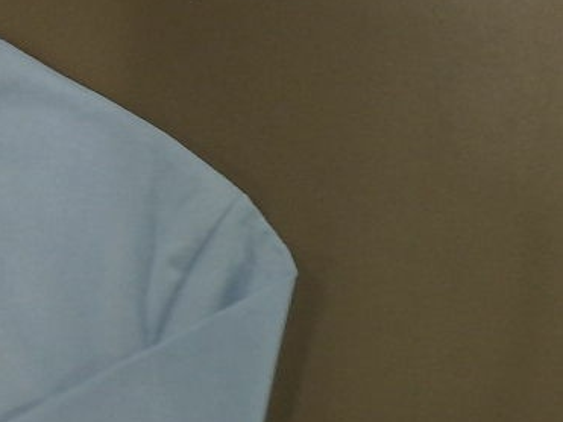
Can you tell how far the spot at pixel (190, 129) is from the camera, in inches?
About 13.3 inches
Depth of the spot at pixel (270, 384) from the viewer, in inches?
About 12.4 inches
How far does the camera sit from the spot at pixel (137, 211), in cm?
About 33.4 centimeters
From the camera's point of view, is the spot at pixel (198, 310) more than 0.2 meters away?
Yep
